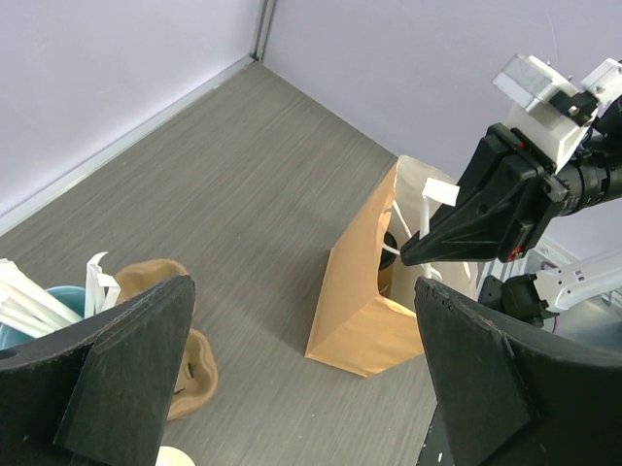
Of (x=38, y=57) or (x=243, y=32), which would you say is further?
(x=243, y=32)

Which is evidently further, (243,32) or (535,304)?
(243,32)

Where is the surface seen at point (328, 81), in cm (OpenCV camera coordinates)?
(3.9, -37.4, 92.3)

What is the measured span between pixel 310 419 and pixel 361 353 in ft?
0.437

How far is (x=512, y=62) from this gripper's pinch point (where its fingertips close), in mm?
214

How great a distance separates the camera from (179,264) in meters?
0.562

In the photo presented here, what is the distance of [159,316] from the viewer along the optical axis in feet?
0.375

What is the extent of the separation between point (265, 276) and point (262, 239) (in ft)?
0.237

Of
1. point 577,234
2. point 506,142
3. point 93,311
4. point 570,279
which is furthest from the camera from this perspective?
point 577,234

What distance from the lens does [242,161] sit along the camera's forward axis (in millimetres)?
763

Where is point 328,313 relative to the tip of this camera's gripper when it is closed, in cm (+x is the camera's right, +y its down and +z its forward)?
(2.7, 9.6, 40.8)

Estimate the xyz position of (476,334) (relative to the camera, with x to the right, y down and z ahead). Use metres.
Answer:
(0.041, 0.025, 0.095)

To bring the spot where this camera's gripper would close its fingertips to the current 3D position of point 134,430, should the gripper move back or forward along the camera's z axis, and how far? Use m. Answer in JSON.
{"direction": "back", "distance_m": 0.051}

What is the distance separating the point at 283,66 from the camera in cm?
96.0

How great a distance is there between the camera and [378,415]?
59.4cm

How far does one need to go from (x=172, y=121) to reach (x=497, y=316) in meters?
0.778

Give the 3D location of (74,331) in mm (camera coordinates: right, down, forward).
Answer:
(-56, 23, 89)

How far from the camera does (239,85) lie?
87.1 centimetres

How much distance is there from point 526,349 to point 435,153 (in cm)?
89.4

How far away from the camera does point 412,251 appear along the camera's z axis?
333 mm

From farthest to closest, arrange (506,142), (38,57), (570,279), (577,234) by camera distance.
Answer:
(577,234), (570,279), (38,57), (506,142)

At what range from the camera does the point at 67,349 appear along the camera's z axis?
0.250ft

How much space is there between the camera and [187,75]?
30.91 inches

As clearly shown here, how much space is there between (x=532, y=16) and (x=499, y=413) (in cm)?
76.9

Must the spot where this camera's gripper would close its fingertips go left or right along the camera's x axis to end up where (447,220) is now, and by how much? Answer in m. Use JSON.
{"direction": "right", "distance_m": 0.116}

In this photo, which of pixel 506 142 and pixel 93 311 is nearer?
pixel 506 142

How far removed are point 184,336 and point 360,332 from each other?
0.353 meters
